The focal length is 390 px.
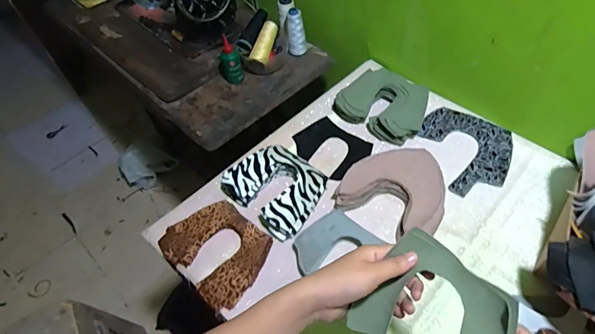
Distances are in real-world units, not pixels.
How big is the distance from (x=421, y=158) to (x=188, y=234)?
42.0 centimetres

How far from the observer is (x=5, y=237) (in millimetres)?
1571

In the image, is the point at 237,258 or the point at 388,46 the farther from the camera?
the point at 388,46

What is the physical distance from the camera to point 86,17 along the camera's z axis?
1.082 meters

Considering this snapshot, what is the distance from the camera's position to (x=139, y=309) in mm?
1307

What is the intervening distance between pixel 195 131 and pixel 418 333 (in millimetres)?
576

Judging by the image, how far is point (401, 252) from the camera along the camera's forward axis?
1.261ft

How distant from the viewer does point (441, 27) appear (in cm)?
71.1

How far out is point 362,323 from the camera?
39.2 cm

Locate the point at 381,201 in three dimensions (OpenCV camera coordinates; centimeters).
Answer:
(14.8, 6.0, 66.7)

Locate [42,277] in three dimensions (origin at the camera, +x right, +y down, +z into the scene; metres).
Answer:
(-0.861, 0.374, 1.402)

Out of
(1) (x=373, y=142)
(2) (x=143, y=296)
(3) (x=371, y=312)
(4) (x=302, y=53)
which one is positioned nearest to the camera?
(3) (x=371, y=312)

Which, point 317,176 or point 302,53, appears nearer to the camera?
point 317,176

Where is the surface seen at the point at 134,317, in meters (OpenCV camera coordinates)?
(-0.515, 0.478, 1.297)

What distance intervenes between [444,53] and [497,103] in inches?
5.61

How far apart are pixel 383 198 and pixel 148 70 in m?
0.658

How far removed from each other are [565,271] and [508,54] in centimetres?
37.5

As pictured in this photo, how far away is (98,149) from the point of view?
186.4 cm

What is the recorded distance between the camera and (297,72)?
92.3cm

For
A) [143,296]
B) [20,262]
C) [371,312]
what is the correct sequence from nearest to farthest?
[371,312] < [143,296] < [20,262]

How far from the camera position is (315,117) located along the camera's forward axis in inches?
31.31

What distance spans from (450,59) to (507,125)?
0.170 meters

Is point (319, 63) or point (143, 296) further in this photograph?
point (143, 296)
